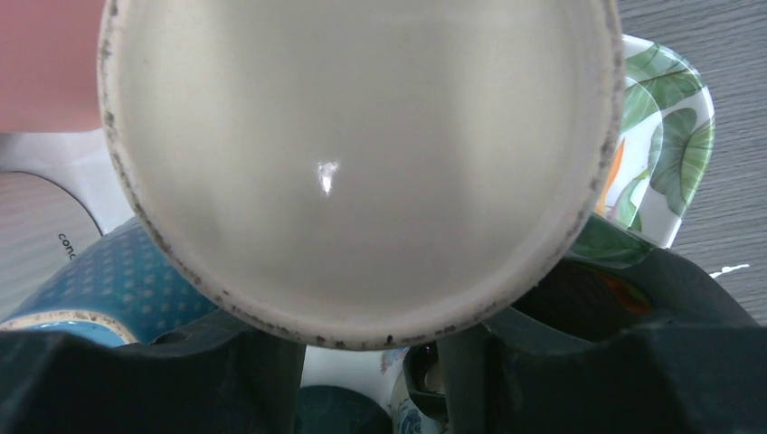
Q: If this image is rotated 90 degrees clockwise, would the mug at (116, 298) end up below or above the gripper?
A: above
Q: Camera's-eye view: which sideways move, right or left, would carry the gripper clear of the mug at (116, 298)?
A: right
